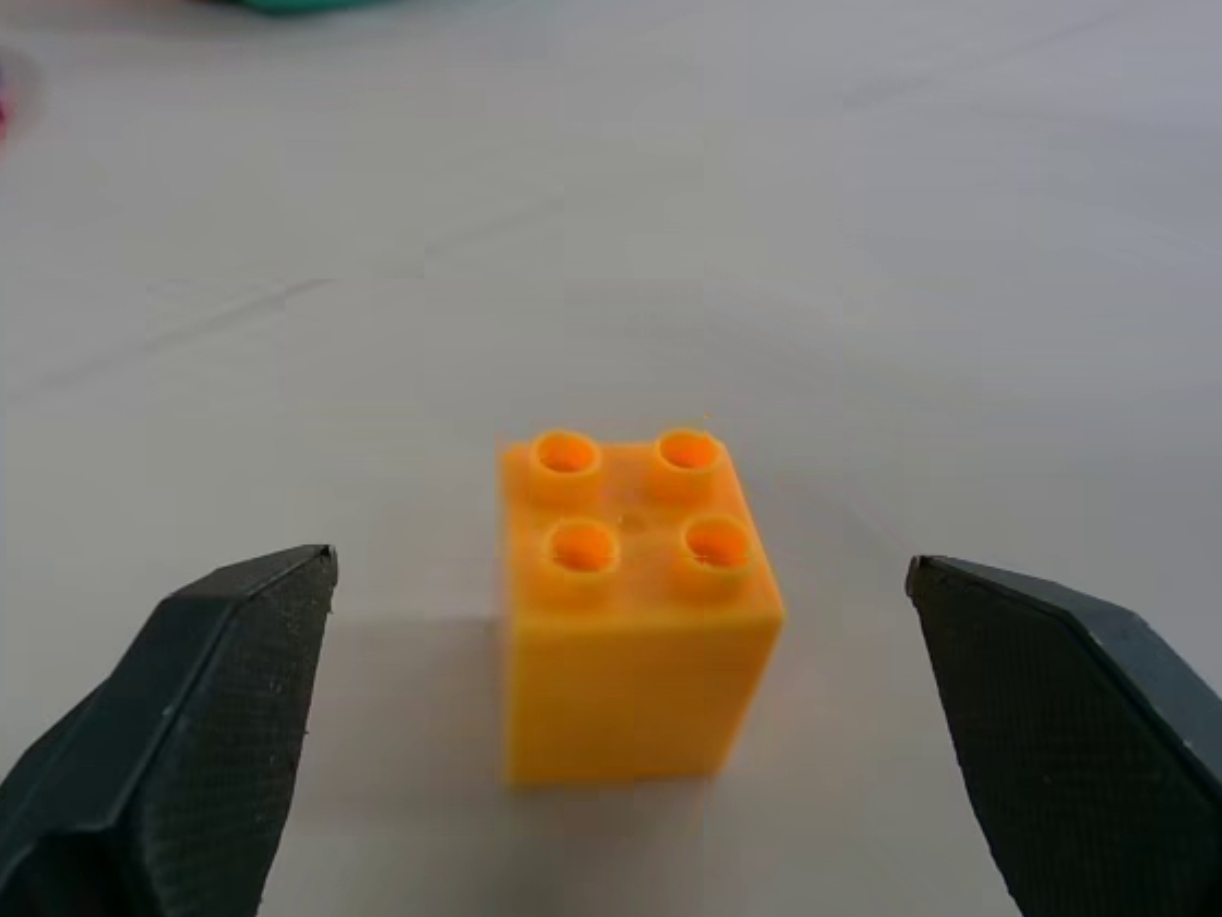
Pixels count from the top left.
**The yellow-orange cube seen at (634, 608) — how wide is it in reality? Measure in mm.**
Approximately 33 millimeters

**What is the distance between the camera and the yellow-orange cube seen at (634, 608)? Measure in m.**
Approximately 0.103 meters

